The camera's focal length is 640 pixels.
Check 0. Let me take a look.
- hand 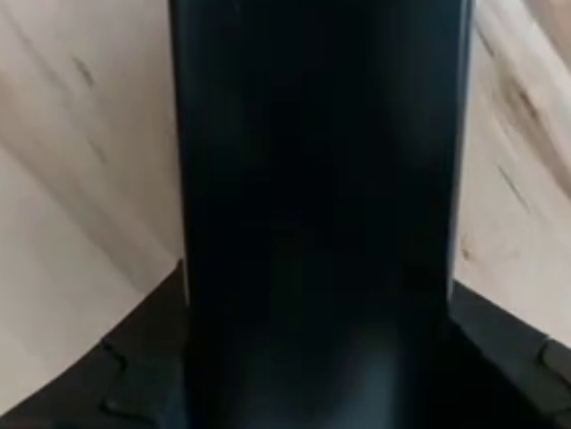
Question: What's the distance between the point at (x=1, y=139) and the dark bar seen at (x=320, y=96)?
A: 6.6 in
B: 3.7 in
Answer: B

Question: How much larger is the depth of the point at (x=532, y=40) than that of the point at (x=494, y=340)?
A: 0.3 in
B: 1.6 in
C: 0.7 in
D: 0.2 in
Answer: B

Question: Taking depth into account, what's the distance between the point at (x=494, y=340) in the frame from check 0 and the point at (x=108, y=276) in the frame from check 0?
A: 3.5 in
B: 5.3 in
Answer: A

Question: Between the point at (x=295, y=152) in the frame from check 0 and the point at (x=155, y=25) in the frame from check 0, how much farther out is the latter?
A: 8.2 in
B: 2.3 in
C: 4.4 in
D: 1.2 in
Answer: B

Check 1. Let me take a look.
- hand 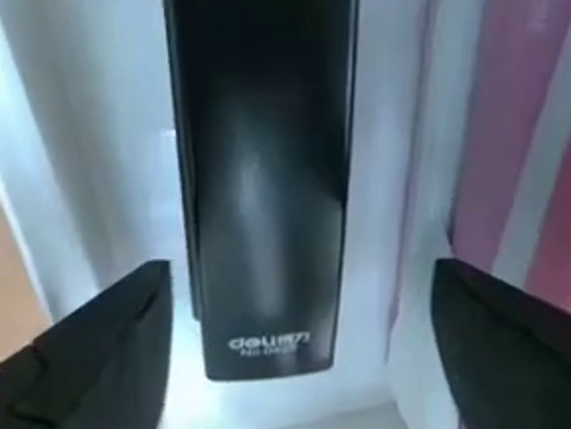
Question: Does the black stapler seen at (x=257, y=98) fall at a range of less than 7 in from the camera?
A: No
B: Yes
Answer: B

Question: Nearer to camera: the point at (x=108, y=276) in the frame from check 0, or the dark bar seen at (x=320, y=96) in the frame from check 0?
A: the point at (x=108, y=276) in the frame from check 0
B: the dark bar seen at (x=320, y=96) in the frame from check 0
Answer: B

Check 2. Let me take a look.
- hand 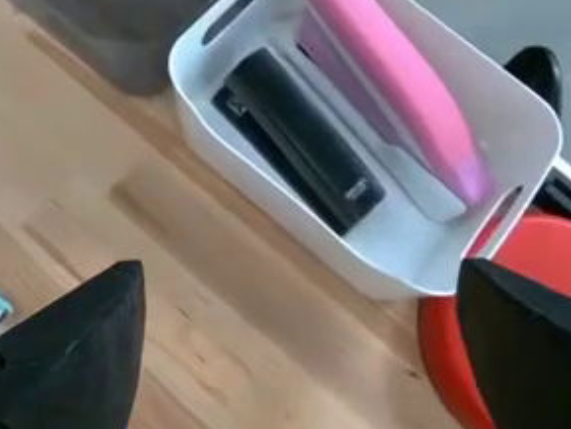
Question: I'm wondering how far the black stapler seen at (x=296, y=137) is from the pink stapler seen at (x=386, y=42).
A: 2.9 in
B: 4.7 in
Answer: A

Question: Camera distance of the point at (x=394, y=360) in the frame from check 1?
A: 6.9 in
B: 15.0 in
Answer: A

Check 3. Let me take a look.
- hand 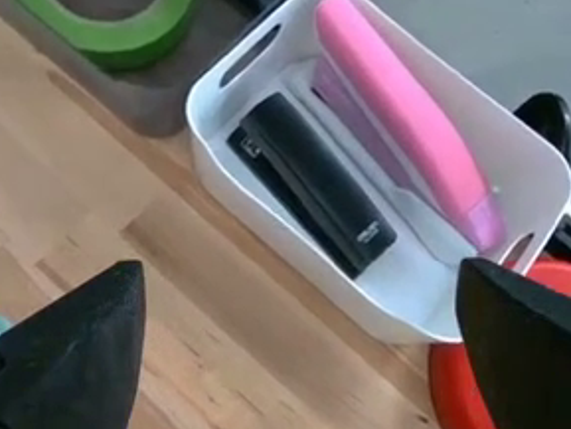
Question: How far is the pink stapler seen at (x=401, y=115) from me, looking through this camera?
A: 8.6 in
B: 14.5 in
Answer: B

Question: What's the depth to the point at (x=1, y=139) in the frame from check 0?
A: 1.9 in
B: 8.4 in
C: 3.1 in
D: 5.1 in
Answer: D

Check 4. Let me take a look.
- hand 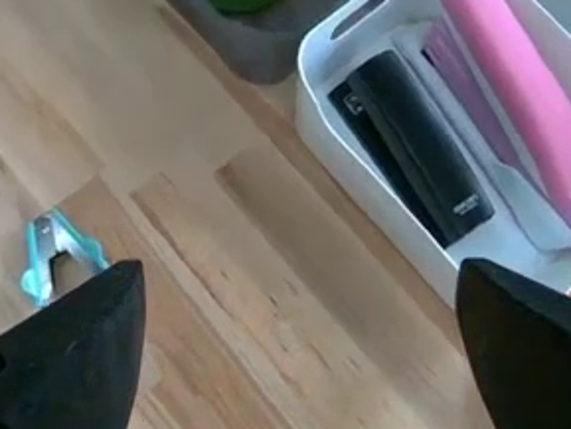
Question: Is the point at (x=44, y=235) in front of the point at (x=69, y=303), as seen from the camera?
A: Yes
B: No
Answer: B

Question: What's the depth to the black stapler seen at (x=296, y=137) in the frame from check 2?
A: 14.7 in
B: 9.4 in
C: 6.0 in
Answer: A

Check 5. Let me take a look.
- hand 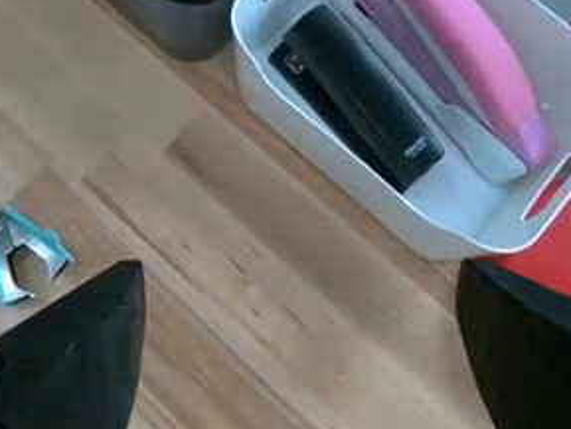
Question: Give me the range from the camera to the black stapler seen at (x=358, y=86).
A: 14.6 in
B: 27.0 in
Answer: A

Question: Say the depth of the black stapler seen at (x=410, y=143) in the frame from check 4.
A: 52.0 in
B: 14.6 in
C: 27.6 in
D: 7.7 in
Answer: B

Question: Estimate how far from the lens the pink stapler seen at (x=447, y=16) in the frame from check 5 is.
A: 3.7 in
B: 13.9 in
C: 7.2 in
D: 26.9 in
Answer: B

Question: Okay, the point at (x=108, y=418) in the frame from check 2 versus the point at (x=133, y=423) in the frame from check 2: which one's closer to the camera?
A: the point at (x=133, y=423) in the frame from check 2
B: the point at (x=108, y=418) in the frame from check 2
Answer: B

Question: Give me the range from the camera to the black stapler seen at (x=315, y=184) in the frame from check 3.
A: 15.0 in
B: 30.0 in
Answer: A

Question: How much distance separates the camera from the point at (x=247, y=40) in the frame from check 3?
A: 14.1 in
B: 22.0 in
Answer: A

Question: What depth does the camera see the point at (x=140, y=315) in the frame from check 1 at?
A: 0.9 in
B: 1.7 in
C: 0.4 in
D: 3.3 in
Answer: D

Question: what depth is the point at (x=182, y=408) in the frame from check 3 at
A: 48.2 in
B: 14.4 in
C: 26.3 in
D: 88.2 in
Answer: B

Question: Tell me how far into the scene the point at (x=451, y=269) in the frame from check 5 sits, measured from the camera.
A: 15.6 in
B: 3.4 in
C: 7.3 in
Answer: A

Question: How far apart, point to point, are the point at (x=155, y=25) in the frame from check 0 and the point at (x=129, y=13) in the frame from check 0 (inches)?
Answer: 0.2 in.

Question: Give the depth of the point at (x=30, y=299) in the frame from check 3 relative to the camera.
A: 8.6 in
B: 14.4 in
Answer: B

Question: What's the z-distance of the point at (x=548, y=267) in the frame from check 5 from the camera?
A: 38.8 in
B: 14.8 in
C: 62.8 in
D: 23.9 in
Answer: B

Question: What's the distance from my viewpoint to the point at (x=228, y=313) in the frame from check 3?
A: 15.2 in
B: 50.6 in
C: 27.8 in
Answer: A

